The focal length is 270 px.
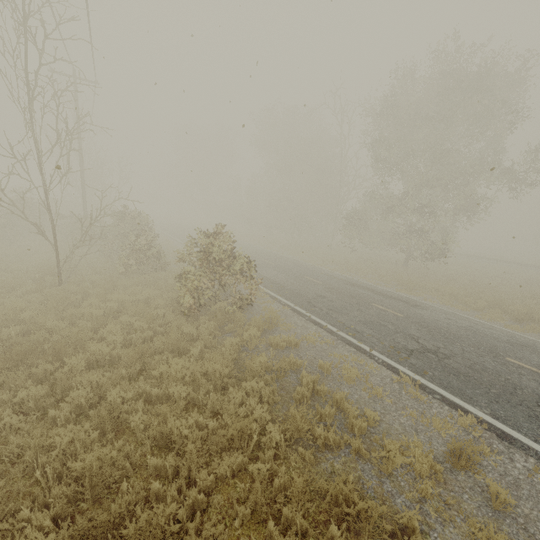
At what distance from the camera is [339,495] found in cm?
399

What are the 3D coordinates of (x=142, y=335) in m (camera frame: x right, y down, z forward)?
(-3.75, 1.92, 7.91)

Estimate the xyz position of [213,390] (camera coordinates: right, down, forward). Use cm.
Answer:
(-130, 275, 617)

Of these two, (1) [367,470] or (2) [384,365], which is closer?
(1) [367,470]

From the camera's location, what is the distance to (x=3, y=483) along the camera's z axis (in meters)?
3.70

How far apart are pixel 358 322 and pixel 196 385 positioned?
6516 mm

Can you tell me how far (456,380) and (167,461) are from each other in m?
7.04

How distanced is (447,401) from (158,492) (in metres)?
6.30

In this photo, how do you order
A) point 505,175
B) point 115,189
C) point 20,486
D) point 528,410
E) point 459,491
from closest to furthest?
point 20,486
point 459,491
point 528,410
point 505,175
point 115,189

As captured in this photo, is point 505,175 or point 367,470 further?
point 505,175

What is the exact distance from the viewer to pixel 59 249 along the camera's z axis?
1819 cm

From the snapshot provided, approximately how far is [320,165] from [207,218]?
99.3 feet

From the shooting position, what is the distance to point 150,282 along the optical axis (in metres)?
12.3

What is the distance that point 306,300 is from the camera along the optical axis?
40.2ft

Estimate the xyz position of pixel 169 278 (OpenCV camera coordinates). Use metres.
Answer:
(-5.15, 0.41, 13.80)

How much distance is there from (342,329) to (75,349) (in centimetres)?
805

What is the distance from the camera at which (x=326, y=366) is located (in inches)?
281

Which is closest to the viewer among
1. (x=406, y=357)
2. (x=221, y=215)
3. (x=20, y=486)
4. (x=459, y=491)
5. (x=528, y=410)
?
(x=20, y=486)

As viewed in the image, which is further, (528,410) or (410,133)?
(410,133)

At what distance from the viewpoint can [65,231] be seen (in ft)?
69.7

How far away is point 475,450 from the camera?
4609mm

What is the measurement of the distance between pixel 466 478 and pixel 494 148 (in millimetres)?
21964

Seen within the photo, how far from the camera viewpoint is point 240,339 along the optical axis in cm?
823
